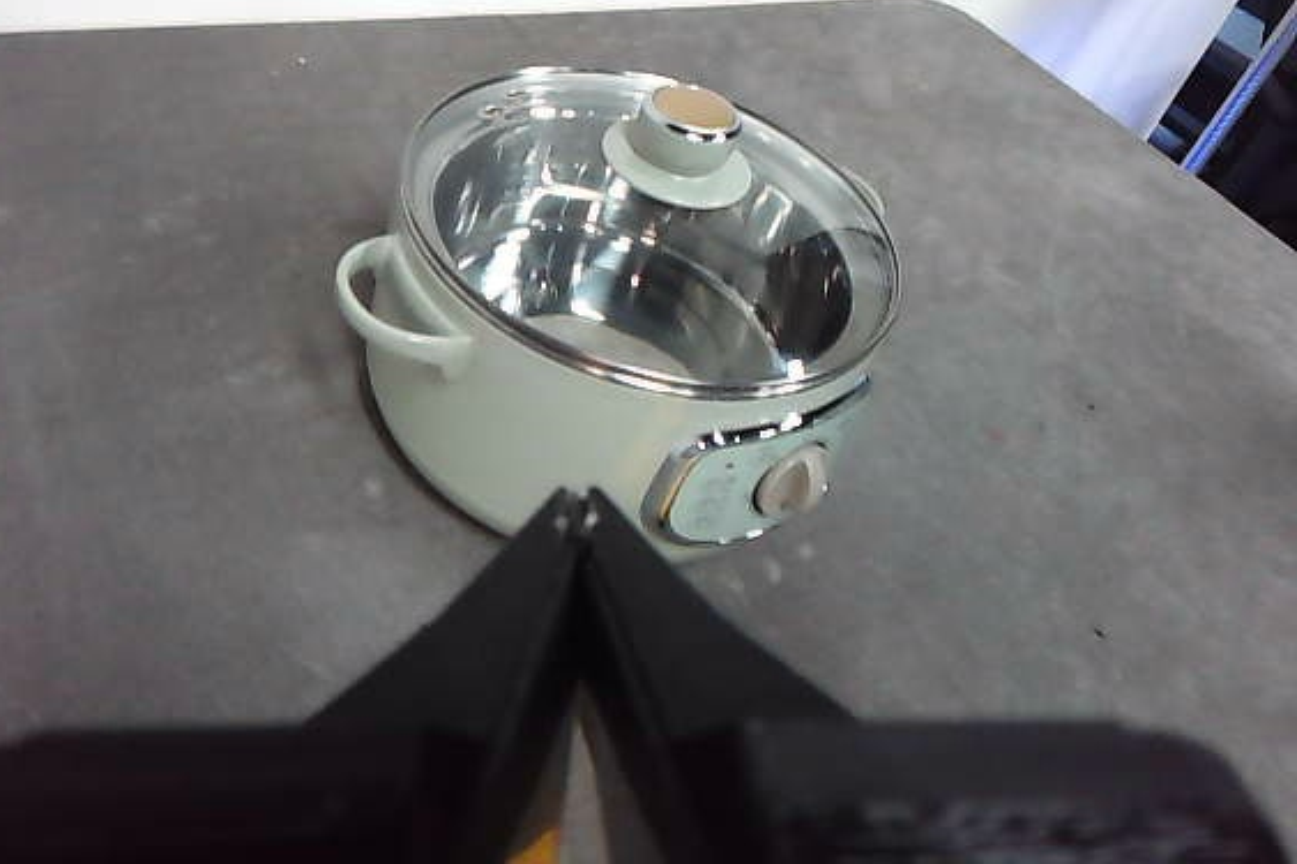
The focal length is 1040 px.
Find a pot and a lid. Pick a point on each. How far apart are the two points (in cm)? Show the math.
Pot: at (634, 298), depth ≈ 59.2 cm
Lid: at (567, 236), depth ≈ 57.1 cm
Difference in the image plane ≈ 5.1 cm
Depth difference = 59.2 − 57.1 = 2.1 cm
Distance = √(difference in the image plane² + depth difference²) = √(5.1² + 2.1²) = 5.5 cm
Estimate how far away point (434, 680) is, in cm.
8.4
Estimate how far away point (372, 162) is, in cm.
69.7
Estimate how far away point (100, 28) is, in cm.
74.2
